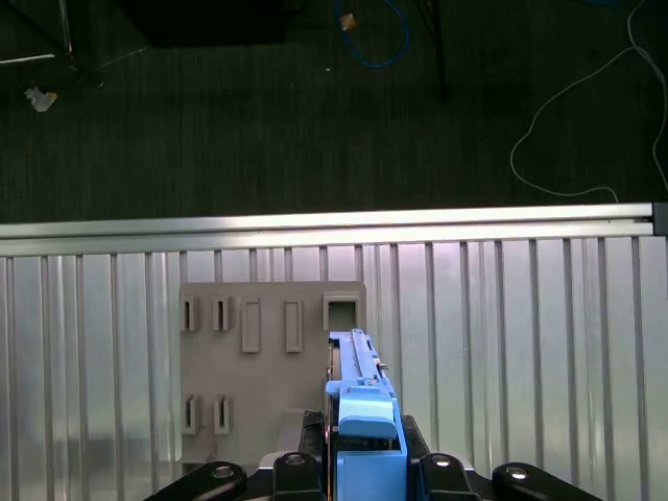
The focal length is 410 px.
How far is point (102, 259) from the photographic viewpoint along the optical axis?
46.4 cm

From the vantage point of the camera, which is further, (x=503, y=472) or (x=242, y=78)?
(x=242, y=78)

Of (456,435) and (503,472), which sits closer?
(503,472)

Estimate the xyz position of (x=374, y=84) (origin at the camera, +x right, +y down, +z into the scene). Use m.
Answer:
(0.125, -0.544, 1.303)

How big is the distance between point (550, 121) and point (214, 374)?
1314 mm

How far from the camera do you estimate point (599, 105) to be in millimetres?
1318

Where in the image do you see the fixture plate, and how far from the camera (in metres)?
[266, 401], 0.455 metres

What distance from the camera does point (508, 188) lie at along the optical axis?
1.309 metres

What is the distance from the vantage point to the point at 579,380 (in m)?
0.471

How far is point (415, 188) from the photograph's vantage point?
130.4 cm

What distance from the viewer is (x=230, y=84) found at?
1300 millimetres

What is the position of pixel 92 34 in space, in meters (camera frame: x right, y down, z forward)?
(-0.766, -0.698, 1.291)

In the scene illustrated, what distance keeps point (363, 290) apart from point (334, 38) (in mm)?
1113

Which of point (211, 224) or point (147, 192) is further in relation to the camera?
point (147, 192)

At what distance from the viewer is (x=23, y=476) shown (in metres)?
0.463

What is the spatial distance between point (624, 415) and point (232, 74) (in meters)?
1.302

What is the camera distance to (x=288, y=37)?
130.1 cm

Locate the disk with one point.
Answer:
(357,365)

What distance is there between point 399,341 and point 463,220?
0.156 meters

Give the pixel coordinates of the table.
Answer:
(543, 346)
